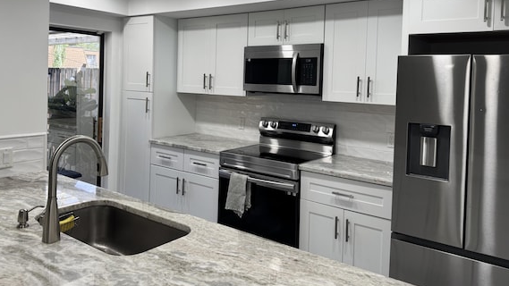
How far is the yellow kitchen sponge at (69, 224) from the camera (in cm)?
165.4
